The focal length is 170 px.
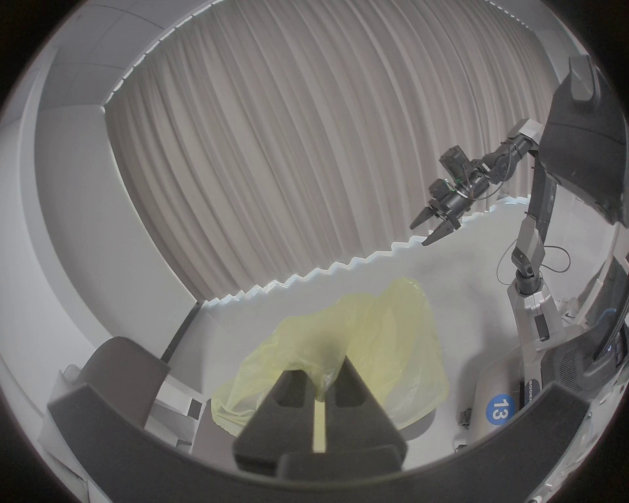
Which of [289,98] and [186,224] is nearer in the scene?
[289,98]

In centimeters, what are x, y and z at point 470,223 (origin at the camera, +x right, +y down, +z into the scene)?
(156.2, -29.1, 131.9)

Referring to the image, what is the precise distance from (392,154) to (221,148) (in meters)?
1.28

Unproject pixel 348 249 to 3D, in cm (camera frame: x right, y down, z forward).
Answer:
(29.5, -3.2, 149.8)

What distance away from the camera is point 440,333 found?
709 millimetres

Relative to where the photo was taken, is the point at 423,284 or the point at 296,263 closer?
the point at 423,284

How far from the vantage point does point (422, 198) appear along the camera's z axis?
1202 mm

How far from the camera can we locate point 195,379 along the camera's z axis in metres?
0.94

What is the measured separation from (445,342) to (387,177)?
1.15 metres

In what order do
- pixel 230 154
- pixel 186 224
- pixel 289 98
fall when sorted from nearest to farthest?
1. pixel 289 98
2. pixel 230 154
3. pixel 186 224

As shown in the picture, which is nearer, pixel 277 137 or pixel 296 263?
pixel 277 137

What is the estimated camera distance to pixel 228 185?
119.0 centimetres

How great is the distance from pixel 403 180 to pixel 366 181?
0.990 feet

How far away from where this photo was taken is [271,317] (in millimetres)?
1311

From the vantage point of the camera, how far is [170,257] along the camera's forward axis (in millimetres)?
1486

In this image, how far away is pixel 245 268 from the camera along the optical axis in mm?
1566

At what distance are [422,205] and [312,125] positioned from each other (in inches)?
41.67

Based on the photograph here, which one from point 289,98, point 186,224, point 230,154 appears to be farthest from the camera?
point 186,224

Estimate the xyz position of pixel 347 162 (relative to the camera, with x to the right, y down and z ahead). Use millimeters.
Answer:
(232, -653, 1129)

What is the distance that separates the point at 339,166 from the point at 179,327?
7.214 ft

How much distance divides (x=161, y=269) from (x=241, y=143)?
156.6 cm

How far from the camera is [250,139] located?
1.07 m

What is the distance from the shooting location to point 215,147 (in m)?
1.04
